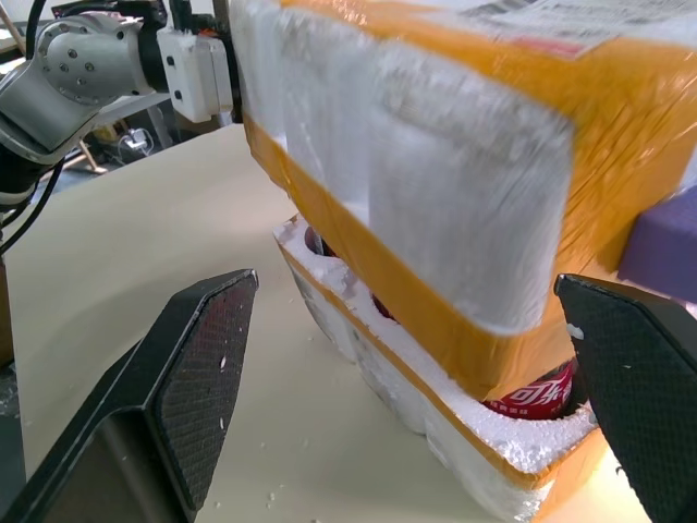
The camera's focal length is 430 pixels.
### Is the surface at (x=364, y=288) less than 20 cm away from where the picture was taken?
no

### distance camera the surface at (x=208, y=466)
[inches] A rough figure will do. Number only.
3

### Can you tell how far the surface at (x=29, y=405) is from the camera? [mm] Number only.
361

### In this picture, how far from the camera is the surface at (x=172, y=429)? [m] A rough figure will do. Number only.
0.06

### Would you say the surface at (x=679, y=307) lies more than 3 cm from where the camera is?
yes

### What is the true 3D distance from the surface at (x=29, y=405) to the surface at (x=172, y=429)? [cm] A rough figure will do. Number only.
40

